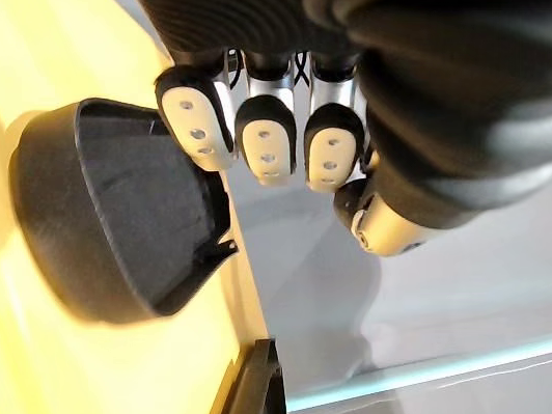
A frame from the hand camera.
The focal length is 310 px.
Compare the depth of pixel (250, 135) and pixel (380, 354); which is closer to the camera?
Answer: Pixel (250, 135).
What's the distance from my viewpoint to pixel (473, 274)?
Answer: 33.7 in.
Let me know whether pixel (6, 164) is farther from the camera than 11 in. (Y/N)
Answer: N.
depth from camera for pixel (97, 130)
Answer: 8.6 in.
